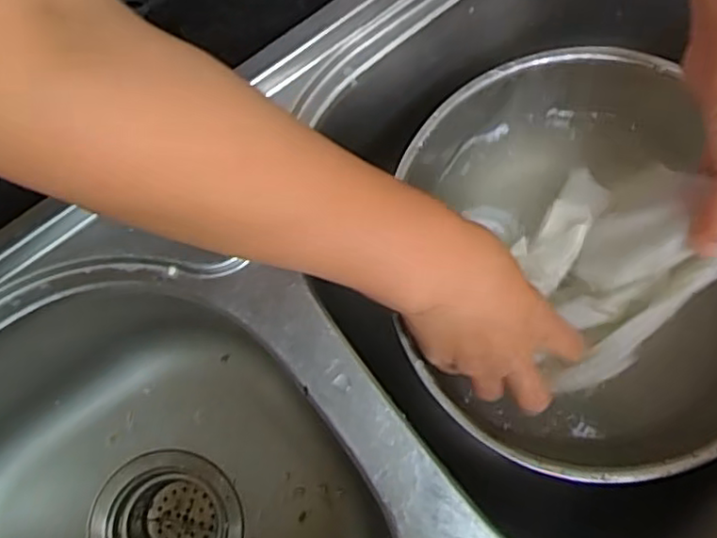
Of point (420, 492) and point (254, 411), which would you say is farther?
point (254, 411)

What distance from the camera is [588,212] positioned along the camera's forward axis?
46.4 centimetres

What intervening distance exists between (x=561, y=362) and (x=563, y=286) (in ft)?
0.19

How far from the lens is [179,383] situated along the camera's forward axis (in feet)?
1.59

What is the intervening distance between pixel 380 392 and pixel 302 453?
0.17 m

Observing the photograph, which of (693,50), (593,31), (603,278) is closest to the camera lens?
(693,50)

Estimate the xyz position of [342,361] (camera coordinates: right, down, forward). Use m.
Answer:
(-0.008, 0.048, 0.335)

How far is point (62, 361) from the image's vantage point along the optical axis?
17.70 inches

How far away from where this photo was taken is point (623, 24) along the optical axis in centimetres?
50.3

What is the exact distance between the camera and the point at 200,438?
0.48 m

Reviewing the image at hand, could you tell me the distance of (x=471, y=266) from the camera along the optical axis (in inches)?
13.58

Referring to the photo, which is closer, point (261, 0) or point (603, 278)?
point (261, 0)

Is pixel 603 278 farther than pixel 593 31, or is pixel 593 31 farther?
pixel 593 31

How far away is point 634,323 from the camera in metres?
0.43

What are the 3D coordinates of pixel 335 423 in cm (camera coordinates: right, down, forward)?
(-1.1, 7.8, 33.0)

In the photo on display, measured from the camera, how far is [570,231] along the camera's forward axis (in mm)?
466

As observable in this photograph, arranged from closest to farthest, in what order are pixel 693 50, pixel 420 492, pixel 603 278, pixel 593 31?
pixel 420 492 → pixel 693 50 → pixel 603 278 → pixel 593 31

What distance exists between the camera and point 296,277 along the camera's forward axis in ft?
1.13

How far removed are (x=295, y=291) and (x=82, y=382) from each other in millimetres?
218

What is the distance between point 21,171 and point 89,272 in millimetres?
120

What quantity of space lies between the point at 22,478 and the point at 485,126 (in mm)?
411

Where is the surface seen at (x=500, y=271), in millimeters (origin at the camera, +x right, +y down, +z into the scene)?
(79, 2, 361)

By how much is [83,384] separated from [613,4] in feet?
1.59
